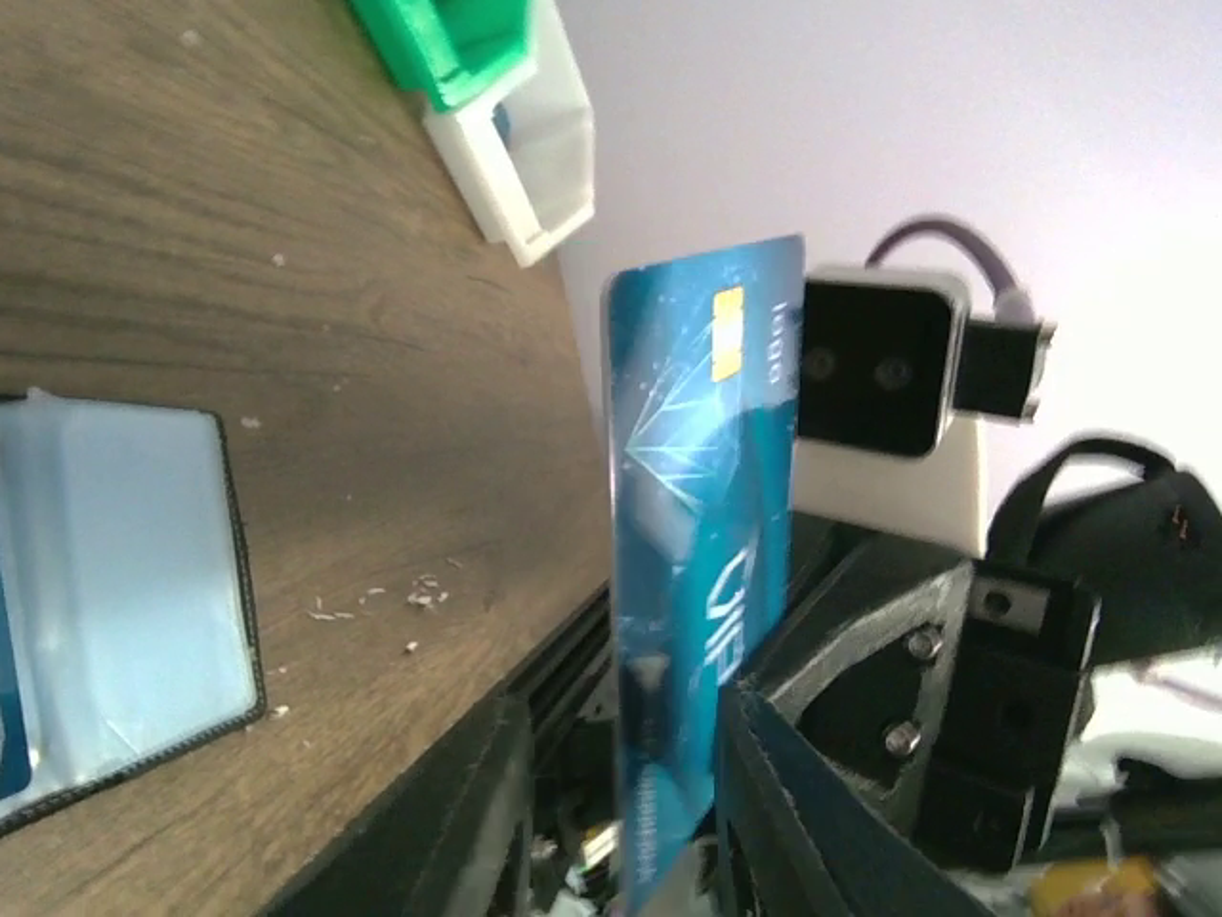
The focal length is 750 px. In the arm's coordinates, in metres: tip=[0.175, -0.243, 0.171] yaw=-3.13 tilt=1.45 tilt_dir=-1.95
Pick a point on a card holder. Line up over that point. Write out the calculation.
Card holder: at (128, 640)
Going straight down, the gripper lands: left of the picture
Offset right in the picture: about 0.039 m
Offset up in the picture: about 0.060 m
Picture right, in the arm's axes = (cos(yaw), sin(yaw)) = (cos(-3.13), sin(-3.13)) = (-1.000, -0.012)
Picture up, in the arm's axes = (-sin(yaw), cos(yaw)) = (0.012, -1.000)
Move = offset right * picture right + offset up * picture up = 0.039 * (-1.000, -0.012) + 0.060 * (0.012, -1.000) = (-0.038, -0.060) m
Target = tip + move = (0.175, -0.243) + (-0.038, -0.060) = (0.137, -0.303) m
Length of the move = sqrt((-0.038)^2 + (-0.060)^2) = 0.071 m
Lined up before moving (within 0.02 m)? 0.071 >= 0.02, so no
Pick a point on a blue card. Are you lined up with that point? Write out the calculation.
Blue card: at (701, 329)
Going straight down, the gripper lands: left of the picture
Offset right in the picture: about -0.033 m (measured parallel to the ground, though from here the point appears right of the landing spot)
Offset up in the picture: about 0.034 m
Picture right, in the arm's axes = (cos(yaw), sin(yaw)) = (cos(-3.13), sin(-3.13)) = (-1.000, -0.012)
Picture up, in the arm's axes = (-sin(yaw), cos(yaw)) = (0.012, -1.000)
Move = offset right * picture right + offset up * picture up = -0.033 * (-1.000, -0.012) + 0.034 * (0.012, -1.000) = (0.033, -0.034) m
Target = tip + move = (0.175, -0.243) + (0.033, -0.034) = (0.208, -0.277) m
Length of the move = sqrt(0.033^2 + (-0.034)^2) = 0.047 m
Lined up (within 0.02 m)? 0.047 >= 0.02, so no
